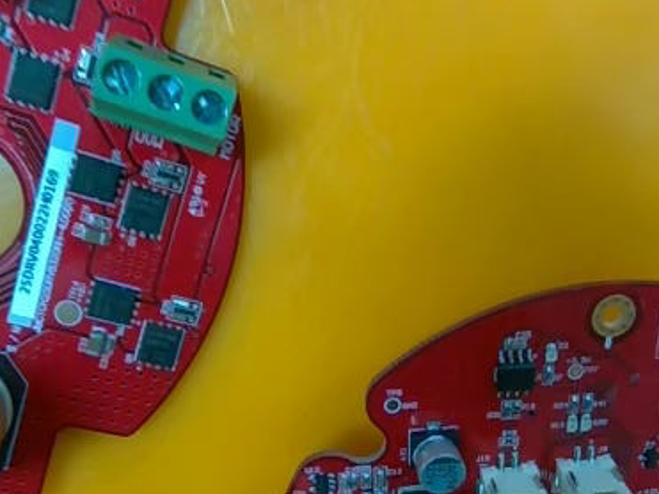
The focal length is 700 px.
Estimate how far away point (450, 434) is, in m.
0.095
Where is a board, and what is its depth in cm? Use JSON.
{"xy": [130, 262], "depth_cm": 9.6}
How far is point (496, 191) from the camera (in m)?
0.102
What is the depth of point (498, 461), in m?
0.097
